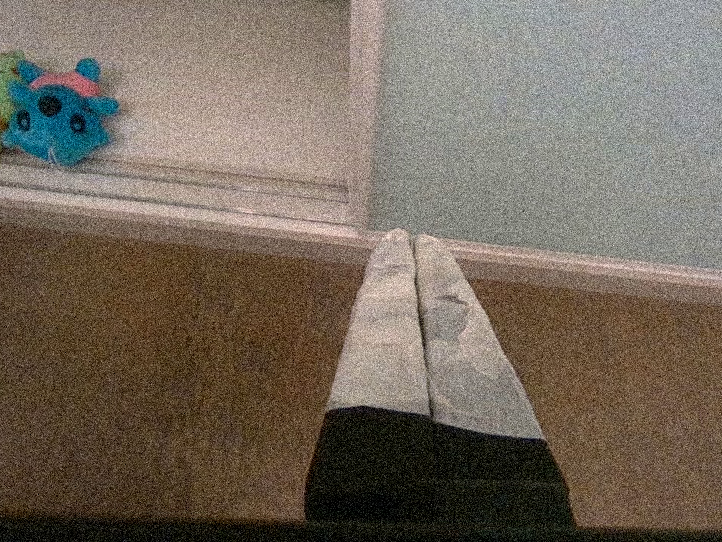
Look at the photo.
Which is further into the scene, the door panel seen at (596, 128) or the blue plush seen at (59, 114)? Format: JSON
{"estimate": "blue plush"}
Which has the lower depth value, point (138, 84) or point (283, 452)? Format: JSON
{"estimate": "point (283, 452)"}
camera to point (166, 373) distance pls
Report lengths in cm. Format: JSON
{"estimate_cm": 70.9}
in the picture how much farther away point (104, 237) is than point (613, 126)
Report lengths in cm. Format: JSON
{"estimate_cm": 30.3}
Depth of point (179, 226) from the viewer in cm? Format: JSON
{"estimate_cm": 76.5}
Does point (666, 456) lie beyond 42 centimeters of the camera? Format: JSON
{"estimate": true}
